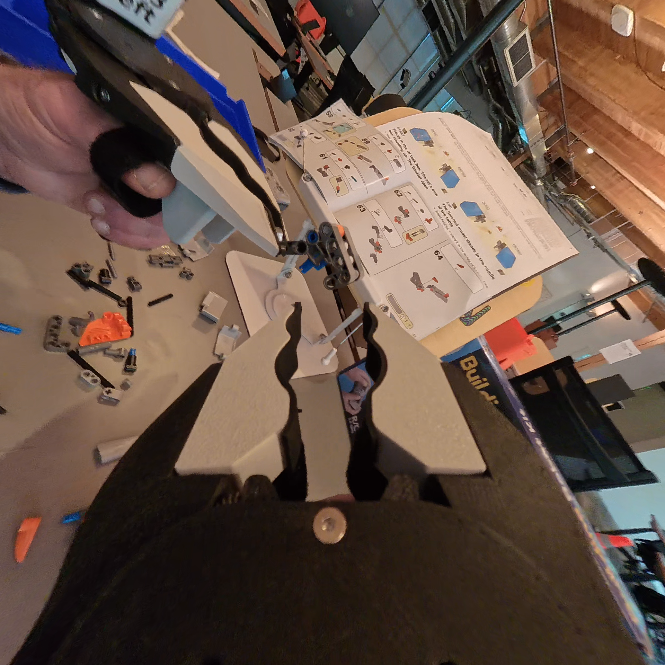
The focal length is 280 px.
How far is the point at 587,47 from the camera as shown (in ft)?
12.10

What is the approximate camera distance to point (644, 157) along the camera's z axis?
3761 millimetres

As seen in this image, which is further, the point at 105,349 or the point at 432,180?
the point at 432,180

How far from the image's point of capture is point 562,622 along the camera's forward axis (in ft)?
0.13

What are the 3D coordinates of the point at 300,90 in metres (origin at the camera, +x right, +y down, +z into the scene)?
(-0.481, -3.601, 4.147)

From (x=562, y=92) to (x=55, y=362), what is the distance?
21.241ft

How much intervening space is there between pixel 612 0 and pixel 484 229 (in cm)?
470.6

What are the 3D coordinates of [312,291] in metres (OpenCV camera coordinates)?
(-0.040, -0.083, 0.562)

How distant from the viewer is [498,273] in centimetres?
35.0

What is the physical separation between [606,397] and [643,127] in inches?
124.76

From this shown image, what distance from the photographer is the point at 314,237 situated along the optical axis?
5.60 inches

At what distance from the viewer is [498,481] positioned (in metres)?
0.06

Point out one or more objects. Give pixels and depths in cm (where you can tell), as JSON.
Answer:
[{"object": "blue bin", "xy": [223, 104]}, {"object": "open instruction booklet", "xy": [413, 223], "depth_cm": 35.2}]

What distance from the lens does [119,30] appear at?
0.15 meters

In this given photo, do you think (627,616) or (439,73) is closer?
(627,616)

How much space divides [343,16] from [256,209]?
6.39m

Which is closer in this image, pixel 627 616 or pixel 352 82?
pixel 627 616

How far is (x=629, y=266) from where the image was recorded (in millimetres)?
4569
